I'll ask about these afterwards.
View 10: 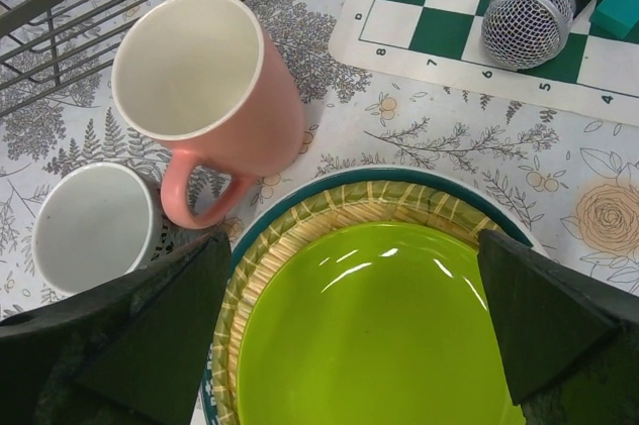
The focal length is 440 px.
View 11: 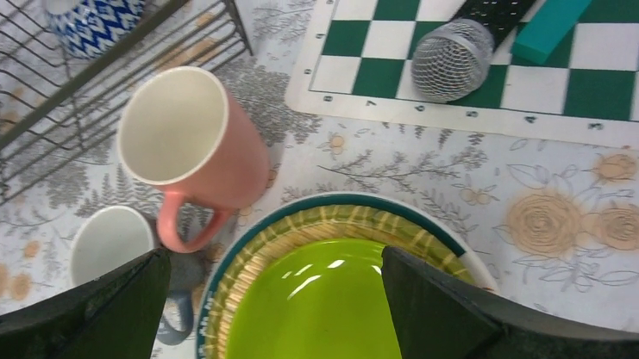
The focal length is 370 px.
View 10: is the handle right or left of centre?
left

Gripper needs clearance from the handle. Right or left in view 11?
right

